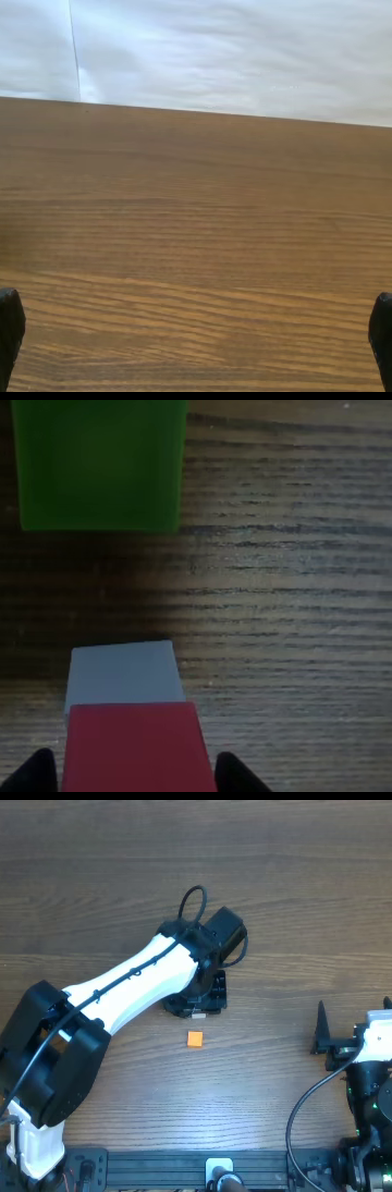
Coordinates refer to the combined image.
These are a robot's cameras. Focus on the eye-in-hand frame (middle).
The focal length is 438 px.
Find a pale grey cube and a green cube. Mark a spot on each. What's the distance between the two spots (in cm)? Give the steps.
Pale grey cube: pixel (123, 675), depth: about 10.2 cm
Green cube: pixel (97, 447), depth: about 6.6 cm
Gap across the image: about 4.0 cm
Depth gap = 10.2 - 6.6 = 3.6 cm
Total distance = sqrt(gap across the image^2 + depth gap^2) = sqrt(4.0^2 + 3.6^2) = 5.4 cm
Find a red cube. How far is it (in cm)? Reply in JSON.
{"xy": [140, 787], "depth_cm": 7.2}
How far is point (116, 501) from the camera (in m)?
0.070
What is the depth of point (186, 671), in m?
0.118
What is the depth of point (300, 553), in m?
0.104
